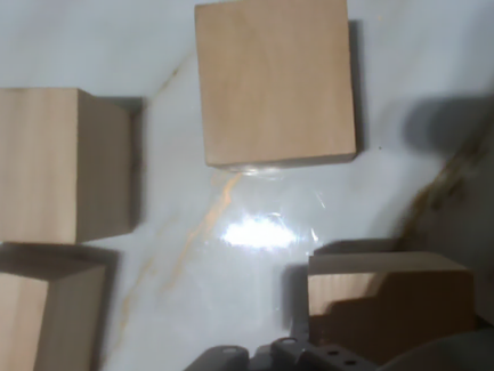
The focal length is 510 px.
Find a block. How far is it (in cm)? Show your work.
Location: (33, 164)
Endpoints: (33, 88), (33, 242)
Size in the image = 242 - 88 = 154 px
Real size: about 6.0 cm
Distance from the camera = focal length * real size / size in the image = 510 * 6.0 / 154 = 19.9 cm
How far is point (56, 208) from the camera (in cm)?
20.1
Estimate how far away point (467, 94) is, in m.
0.245
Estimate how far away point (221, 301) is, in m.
0.256
